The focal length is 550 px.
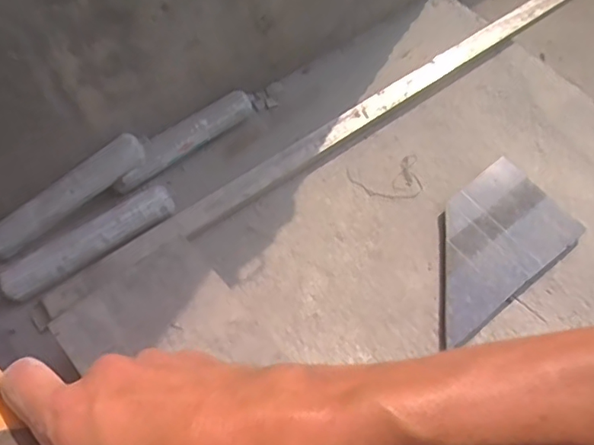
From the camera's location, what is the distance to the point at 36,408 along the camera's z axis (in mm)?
246

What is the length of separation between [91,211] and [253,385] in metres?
0.696

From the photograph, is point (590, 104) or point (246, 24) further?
point (590, 104)

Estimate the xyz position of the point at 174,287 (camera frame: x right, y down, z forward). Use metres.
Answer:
(-0.153, 0.081, 0.682)

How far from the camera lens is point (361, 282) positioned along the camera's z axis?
0.816m

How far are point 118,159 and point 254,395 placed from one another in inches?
25.87

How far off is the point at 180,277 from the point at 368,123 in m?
0.449

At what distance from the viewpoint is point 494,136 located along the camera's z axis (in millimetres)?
971

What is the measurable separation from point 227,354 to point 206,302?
70 mm

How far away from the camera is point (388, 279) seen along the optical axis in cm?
82.2

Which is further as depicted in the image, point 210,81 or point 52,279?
point 210,81

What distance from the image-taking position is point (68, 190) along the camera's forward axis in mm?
811

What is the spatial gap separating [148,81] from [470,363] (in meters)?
0.683

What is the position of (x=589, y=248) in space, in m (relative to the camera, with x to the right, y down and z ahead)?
(0.458, 0.040, 0.857)

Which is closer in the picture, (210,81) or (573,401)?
(573,401)

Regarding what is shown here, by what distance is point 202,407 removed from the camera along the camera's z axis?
22.6 centimetres

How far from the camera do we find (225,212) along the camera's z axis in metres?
0.844

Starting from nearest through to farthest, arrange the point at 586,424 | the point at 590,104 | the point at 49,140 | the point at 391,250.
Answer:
the point at 586,424 < the point at 49,140 < the point at 391,250 < the point at 590,104

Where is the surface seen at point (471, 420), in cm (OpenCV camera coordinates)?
(7.0, 8.0, 22.1)

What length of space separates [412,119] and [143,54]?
0.474m

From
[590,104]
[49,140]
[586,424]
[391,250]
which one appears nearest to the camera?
[586,424]

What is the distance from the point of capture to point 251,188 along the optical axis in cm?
86.2

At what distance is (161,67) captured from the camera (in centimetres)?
79.3
